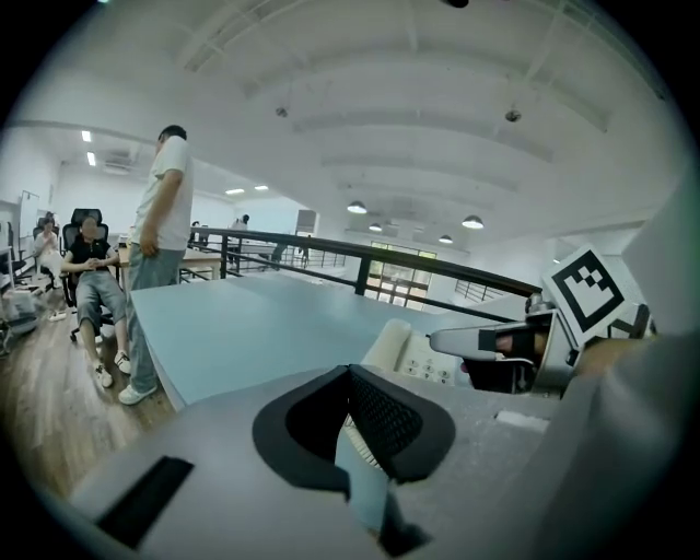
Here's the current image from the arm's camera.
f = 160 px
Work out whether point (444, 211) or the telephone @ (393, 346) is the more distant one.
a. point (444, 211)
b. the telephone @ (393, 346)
a.

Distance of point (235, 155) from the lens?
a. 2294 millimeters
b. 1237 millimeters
a.

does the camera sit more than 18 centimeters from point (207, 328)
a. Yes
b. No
a.

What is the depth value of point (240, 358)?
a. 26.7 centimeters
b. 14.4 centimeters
a.

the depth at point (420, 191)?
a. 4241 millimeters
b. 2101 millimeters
a.

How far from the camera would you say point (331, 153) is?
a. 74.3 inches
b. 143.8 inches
b.

